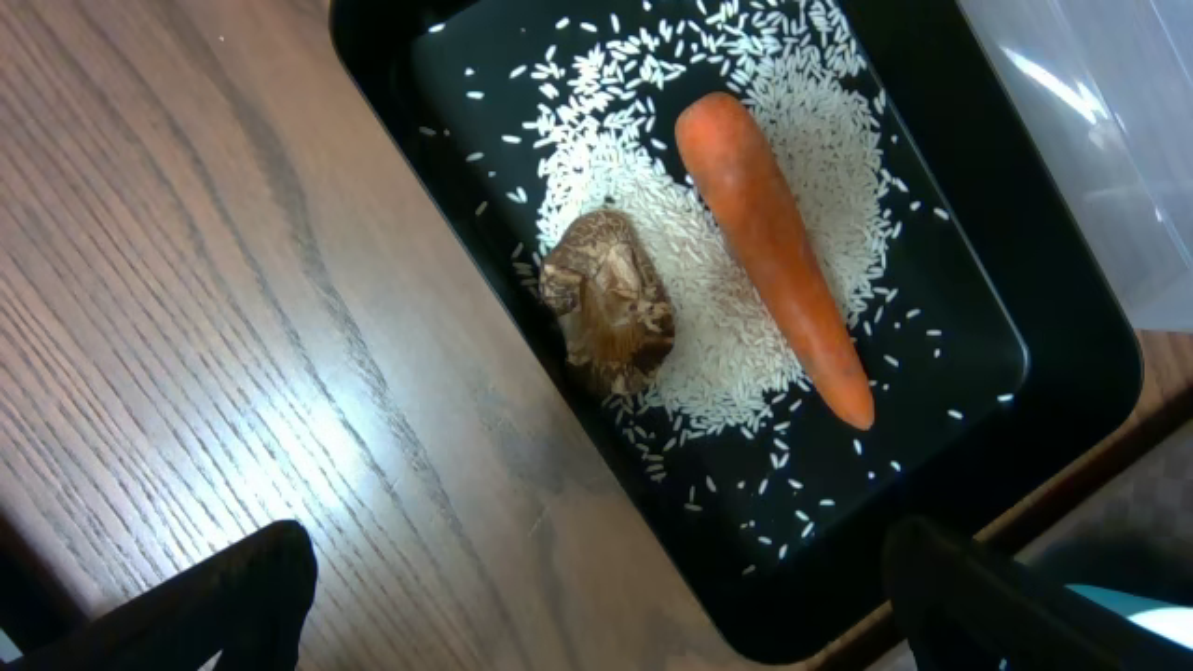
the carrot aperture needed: 0.024 m
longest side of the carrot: 0.137 m
